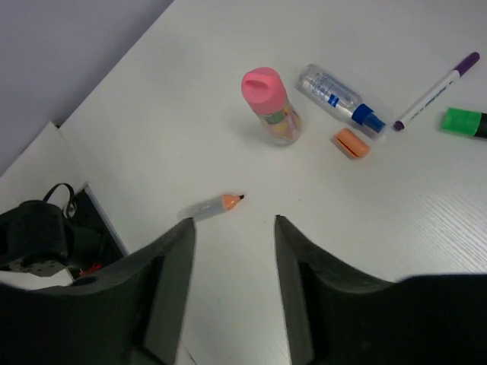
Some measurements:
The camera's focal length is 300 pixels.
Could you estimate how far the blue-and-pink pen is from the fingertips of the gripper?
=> 360 mm
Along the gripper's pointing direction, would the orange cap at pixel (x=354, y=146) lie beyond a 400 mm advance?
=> no
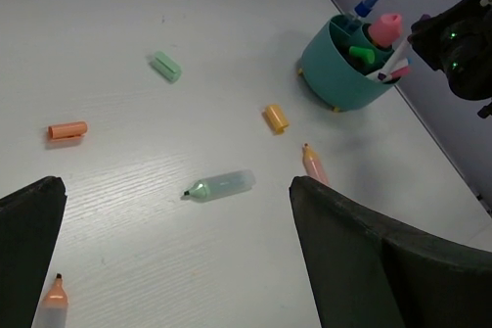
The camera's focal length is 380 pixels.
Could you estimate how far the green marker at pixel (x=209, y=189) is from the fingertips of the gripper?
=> 314 mm
